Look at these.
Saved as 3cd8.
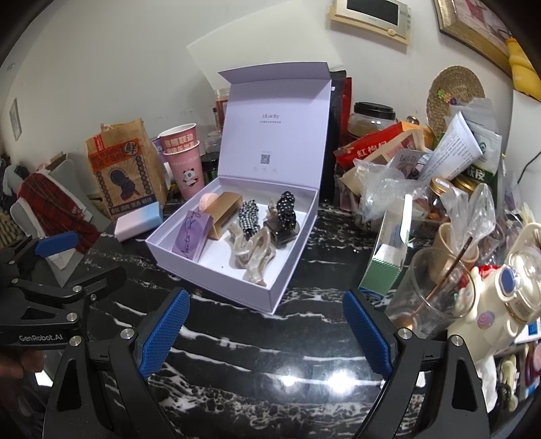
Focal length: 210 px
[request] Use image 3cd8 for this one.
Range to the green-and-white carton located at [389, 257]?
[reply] 0.218 metres
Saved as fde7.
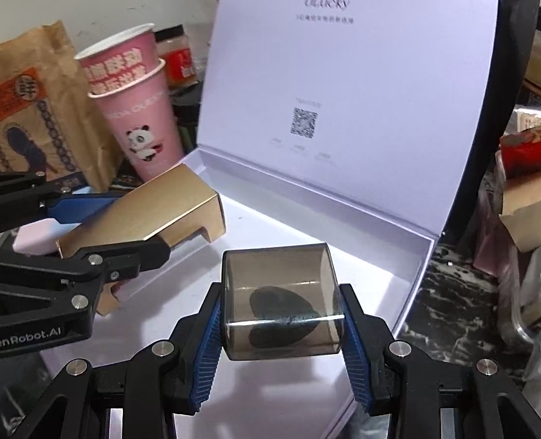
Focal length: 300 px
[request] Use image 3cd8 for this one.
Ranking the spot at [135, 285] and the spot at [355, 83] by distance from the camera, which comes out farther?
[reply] the spot at [355, 83]
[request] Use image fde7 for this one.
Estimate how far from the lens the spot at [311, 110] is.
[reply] 0.196 metres
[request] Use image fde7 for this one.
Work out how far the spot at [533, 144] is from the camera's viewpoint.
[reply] 0.134 metres
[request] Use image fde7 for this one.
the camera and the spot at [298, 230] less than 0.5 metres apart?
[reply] yes
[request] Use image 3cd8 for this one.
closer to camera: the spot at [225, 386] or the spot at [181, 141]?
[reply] the spot at [225, 386]
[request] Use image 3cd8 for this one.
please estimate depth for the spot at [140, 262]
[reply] 0.343 metres
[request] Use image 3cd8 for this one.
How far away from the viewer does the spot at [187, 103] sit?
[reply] 0.563 metres
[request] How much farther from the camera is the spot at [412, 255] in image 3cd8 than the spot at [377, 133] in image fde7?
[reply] 0.128 metres
